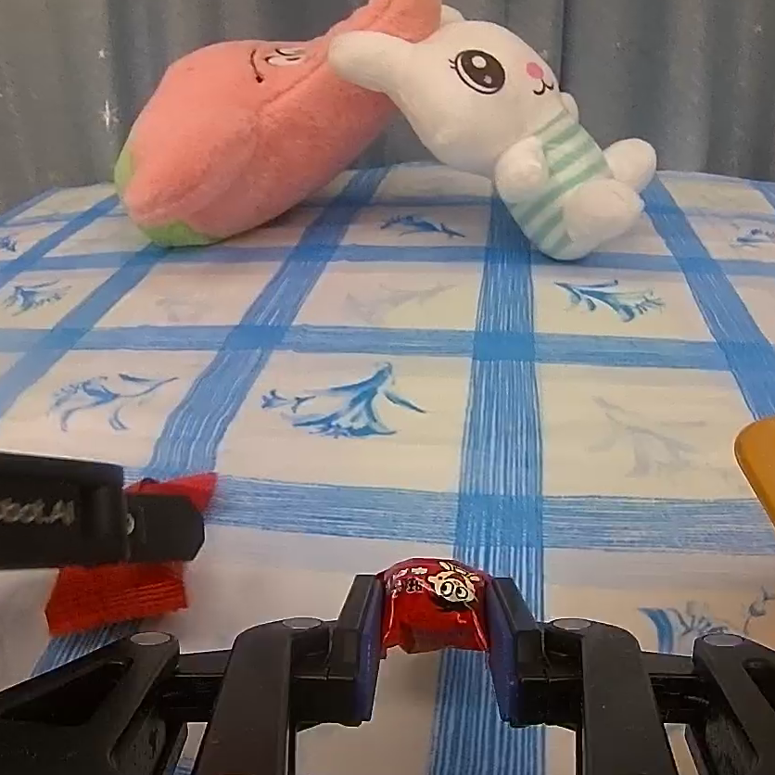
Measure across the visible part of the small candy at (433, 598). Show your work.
True size ≈ 1.9 cm
Opposite edges: (433, 558), (433, 650)
Size in pixels = 650 − 558 = 92 px
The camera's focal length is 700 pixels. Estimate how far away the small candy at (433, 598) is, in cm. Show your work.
Depth = focal length × true size ÷ size in pixels = 700 × 1.9 ÷ 92 = 14.5 cm
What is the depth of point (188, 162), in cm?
34.4
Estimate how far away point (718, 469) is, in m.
0.235
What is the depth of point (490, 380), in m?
0.284
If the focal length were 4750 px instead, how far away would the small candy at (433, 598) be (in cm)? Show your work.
Depth = focal length × true size ÷ size in pixels = 4750 × 1.9 ÷ 92 = 98.1 cm
